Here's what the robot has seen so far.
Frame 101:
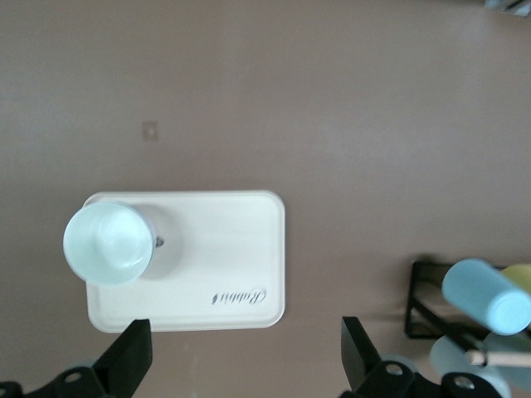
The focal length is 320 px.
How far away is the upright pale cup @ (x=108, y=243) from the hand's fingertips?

Approximately 393 mm

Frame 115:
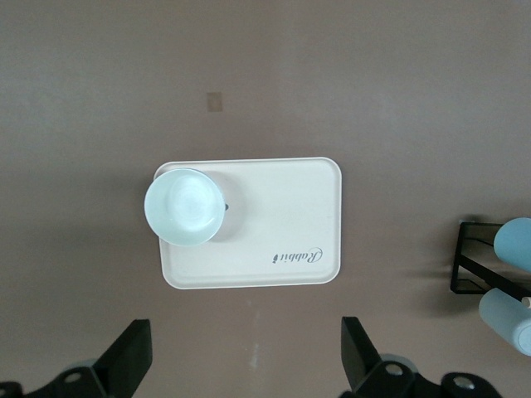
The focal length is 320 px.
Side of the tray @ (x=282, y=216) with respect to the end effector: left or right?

Right

